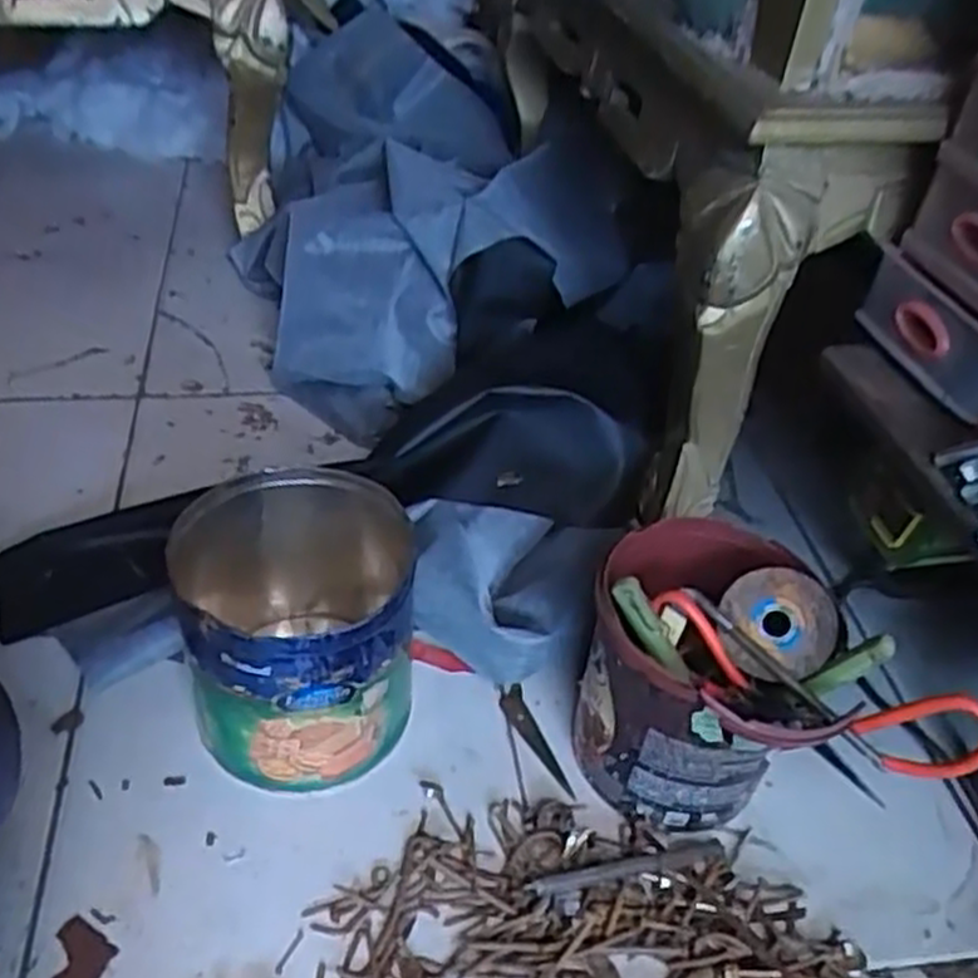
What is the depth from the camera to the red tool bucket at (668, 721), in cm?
60.3
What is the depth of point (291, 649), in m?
0.553
